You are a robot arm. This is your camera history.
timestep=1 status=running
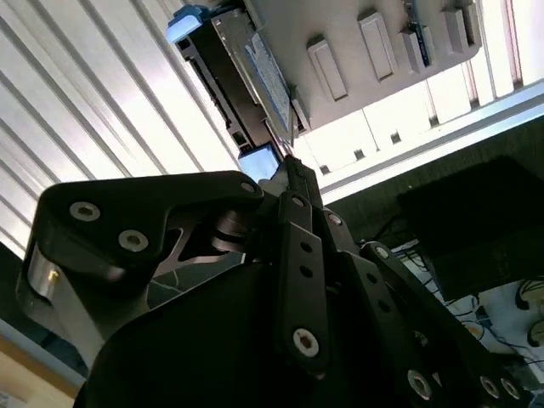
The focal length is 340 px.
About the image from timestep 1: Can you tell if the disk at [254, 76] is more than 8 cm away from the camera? Yes.
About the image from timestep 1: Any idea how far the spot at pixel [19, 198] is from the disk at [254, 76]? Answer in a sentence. I'd say 36.4 cm.
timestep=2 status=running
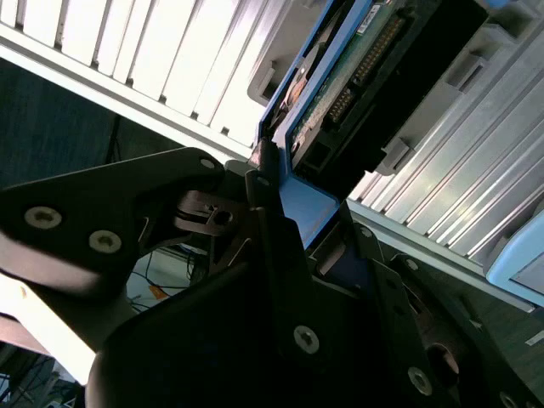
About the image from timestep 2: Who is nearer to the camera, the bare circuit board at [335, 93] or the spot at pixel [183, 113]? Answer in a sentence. The nearer one is the bare circuit board at [335, 93].
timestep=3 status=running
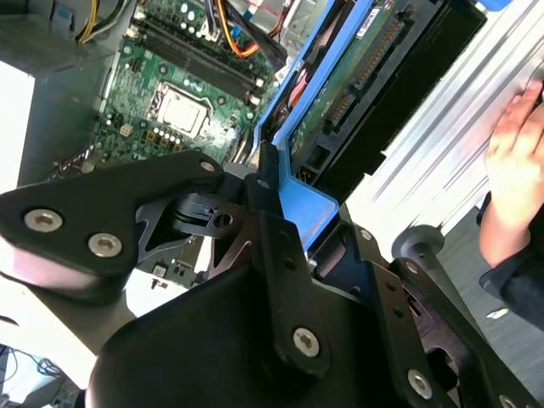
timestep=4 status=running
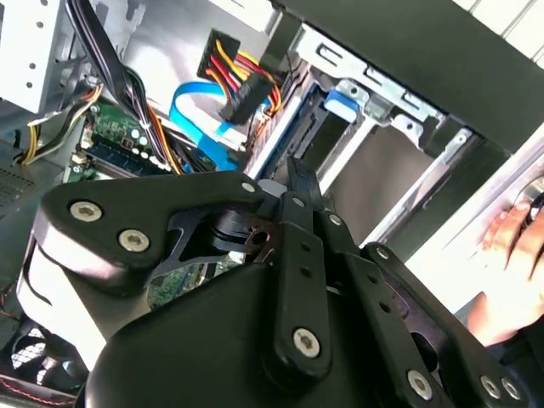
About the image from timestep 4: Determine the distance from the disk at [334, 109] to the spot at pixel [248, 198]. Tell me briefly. Around 8.1 cm.
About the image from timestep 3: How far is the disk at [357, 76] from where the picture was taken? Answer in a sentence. Its depth is about 12.0 cm.
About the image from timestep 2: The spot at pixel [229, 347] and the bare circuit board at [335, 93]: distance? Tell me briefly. Best guess: 9.7 cm.
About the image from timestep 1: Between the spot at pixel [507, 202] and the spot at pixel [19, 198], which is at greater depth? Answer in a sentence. The spot at pixel [507, 202] is more distant.
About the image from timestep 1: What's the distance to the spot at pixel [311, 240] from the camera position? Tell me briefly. Around 10.1 cm.
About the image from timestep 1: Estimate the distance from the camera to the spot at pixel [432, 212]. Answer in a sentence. Its depth is about 118.0 cm.
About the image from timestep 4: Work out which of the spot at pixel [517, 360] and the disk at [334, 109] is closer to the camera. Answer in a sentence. It's the disk at [334, 109].
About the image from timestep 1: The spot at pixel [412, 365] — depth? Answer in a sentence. Its depth is about 7.1 cm.
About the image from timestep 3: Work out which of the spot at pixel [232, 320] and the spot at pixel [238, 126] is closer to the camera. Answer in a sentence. The closer one is the spot at pixel [232, 320].
